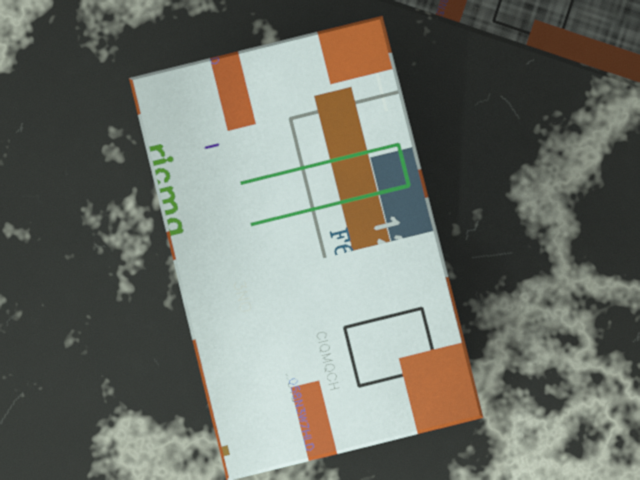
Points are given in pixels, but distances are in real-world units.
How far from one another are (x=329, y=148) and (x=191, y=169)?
3.3 cm

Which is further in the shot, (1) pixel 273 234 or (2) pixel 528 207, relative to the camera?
(2) pixel 528 207

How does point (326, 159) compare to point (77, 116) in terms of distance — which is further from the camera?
point (77, 116)

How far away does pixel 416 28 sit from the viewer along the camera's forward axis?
2.120 feet

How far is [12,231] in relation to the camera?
2.106 feet

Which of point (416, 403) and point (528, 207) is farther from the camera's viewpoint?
point (528, 207)

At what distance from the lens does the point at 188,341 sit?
639mm

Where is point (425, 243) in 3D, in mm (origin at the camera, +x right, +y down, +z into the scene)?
(25, 1, 492)

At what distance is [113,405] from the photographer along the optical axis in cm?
63.8

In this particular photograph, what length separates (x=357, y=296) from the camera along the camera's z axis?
1.610 feet

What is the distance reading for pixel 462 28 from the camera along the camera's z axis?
646 mm

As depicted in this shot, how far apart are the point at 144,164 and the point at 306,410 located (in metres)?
0.175

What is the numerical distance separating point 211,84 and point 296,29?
0.509ft

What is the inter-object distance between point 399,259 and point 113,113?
0.590ft

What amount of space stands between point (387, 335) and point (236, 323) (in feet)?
0.118

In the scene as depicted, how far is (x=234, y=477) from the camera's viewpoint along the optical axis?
1.601ft

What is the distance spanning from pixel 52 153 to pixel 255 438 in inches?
7.28

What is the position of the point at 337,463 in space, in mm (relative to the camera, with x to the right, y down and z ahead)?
(5, 69, 636)

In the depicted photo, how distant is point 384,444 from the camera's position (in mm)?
636

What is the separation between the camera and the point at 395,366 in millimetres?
490

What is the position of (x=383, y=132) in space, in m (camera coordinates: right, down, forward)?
(0.015, -0.026, 0.494)
